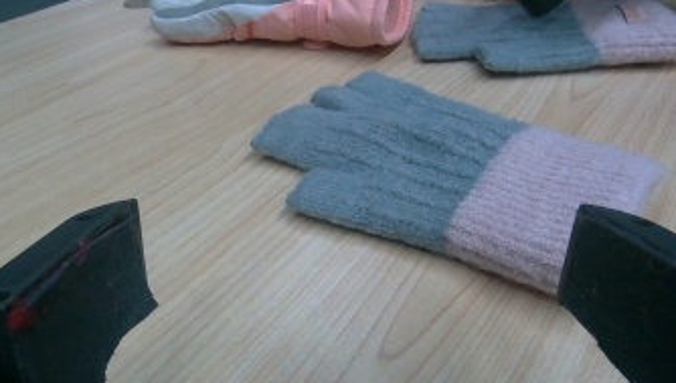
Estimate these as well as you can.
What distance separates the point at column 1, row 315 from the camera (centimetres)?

5.4 centimetres

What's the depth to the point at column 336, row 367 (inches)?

5.2 inches

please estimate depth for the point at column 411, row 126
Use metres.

0.206 metres

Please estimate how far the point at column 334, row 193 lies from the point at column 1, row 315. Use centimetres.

13.1 centimetres

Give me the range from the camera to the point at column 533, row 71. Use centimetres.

26.9 centimetres

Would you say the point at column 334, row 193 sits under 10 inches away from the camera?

yep

